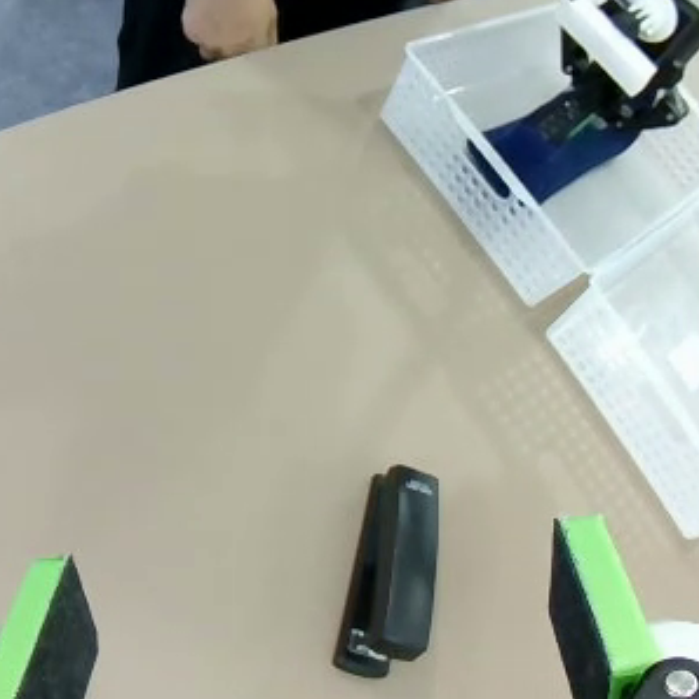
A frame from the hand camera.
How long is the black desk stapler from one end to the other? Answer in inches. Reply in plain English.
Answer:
That's around 4.7 in.
